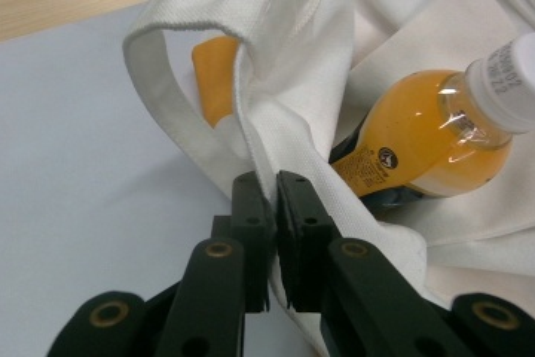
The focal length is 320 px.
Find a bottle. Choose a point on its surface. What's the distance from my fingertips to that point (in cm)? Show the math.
Where the fingertips would meet: at (267, 197), depth ≈ 11.2 cm
Bottle: at (427, 148), depth ≈ 13.3 cm
Ahead = object depth − fingertip depth = 13.3 − 11.2 = 2.1 cm
Right of the fingertips ≈ 6.9 cm
Down from the fingertips ≈ -1.9 cm
Total distance = √(ahead² + right² + down²) = √(2.1² + 6.9² + (-1.9)²) = 7.5 cm
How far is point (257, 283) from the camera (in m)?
0.079
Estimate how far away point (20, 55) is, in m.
0.245
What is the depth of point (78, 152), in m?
0.232
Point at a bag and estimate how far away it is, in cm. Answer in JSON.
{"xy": [482, 249], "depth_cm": 17.9}
